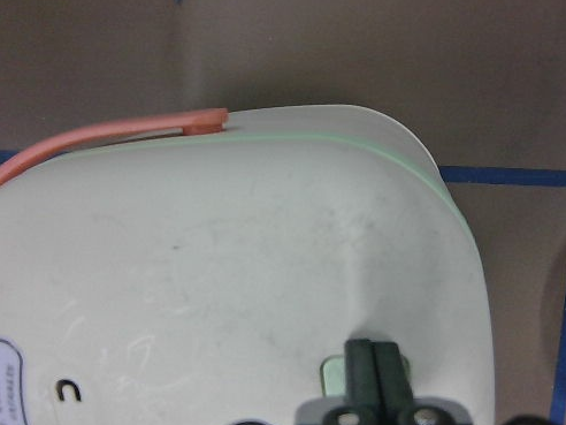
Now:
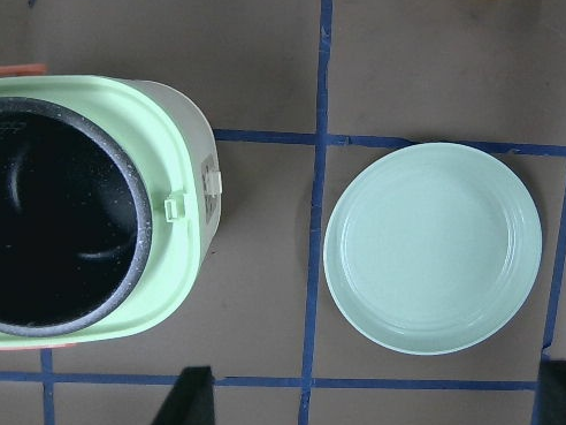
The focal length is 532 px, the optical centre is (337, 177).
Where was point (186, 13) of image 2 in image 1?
out of view
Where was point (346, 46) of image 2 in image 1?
out of view
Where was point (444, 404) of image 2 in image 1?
out of view
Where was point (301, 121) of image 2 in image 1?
[563, 153]
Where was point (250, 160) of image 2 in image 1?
[480, 210]
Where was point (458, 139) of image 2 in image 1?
out of view
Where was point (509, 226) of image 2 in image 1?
out of view
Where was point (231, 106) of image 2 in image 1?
[457, 133]
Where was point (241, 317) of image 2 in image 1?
hidden
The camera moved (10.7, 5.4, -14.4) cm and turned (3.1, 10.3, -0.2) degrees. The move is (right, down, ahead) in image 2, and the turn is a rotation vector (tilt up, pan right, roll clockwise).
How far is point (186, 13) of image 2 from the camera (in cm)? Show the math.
Same point in image 1: out of view, so can't triangulate
Estimated depth ≈ 45.4 cm
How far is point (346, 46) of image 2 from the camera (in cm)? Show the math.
Same point in image 1: out of view, so can't triangulate
Estimated depth ≈ 46.8 cm
